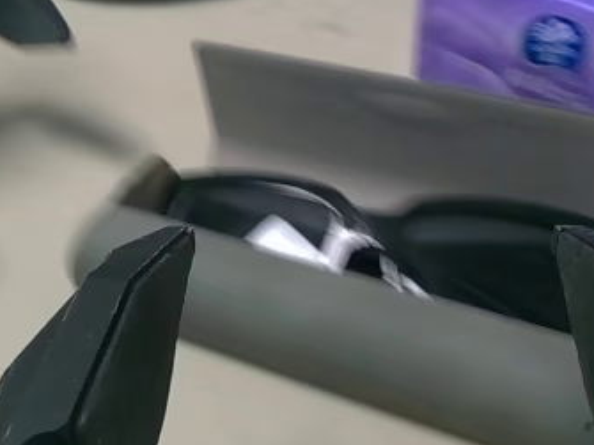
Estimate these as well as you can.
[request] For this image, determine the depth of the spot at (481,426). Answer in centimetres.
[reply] Somewhere near 17.4 centimetres.
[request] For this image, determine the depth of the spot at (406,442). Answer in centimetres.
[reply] Somewhere near 17.8 centimetres.
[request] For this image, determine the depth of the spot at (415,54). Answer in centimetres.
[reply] Somewhere near 30.0 centimetres.
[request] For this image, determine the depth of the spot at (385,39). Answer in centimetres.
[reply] Somewhere near 37.1 centimetres.
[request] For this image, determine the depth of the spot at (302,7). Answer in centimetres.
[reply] Somewhere near 40.7 centimetres.
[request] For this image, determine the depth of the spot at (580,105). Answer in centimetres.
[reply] Somewhere near 25.6 centimetres.
